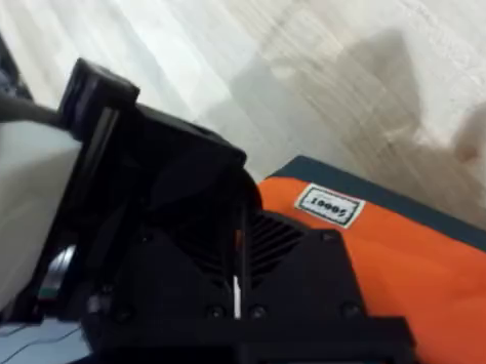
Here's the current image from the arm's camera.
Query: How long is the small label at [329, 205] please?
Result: Roughly 35 mm.
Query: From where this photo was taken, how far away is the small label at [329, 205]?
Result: Roughly 218 mm.
